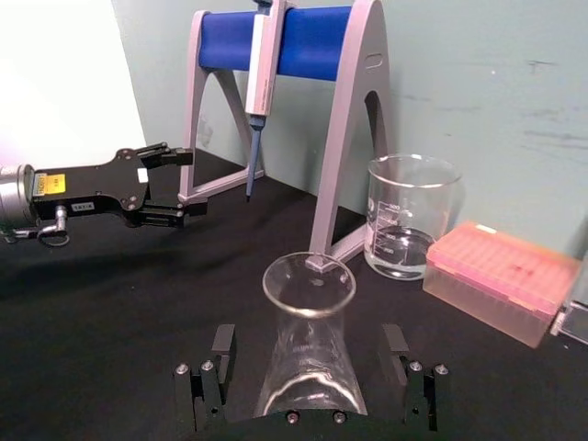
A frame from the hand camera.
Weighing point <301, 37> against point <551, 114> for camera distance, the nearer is point <551, 114>.
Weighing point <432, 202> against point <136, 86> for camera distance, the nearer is point <432, 202>.
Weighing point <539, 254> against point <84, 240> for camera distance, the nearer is point <539, 254>.
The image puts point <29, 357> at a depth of 13 inches.
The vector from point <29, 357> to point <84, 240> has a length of 8 inches.
